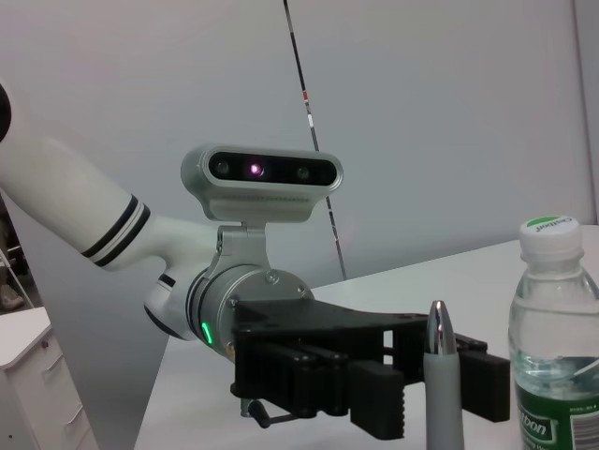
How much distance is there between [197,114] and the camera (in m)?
0.748

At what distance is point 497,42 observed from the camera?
73.1cm

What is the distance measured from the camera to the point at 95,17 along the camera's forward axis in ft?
2.354

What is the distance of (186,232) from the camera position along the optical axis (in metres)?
0.432

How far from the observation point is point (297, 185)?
0.342m

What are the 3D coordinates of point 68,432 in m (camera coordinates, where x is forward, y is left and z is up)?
(1.339, 0.554, -0.482)

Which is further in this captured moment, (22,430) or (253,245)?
(22,430)

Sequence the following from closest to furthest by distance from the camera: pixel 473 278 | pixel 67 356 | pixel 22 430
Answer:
pixel 473 278 → pixel 67 356 → pixel 22 430

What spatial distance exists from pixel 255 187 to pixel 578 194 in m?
0.602

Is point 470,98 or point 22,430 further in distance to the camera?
point 22,430

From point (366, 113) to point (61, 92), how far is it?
0.396 meters

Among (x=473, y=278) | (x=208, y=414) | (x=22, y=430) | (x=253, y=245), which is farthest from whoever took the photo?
(x=22, y=430)

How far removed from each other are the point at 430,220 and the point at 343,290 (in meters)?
0.162

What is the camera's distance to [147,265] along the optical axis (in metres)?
0.776

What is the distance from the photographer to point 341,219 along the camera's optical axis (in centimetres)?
79.4

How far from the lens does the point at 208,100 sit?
745mm

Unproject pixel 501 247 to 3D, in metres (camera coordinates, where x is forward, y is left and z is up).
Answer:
(0.771, -0.264, -0.028)

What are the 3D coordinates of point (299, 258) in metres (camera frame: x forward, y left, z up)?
(0.801, 0.008, -0.045)

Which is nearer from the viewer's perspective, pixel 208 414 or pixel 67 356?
pixel 208 414

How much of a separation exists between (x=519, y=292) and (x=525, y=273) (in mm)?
13

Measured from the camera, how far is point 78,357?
0.809m

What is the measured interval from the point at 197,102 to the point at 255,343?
22.18 inches

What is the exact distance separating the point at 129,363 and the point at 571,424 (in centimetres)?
64.1
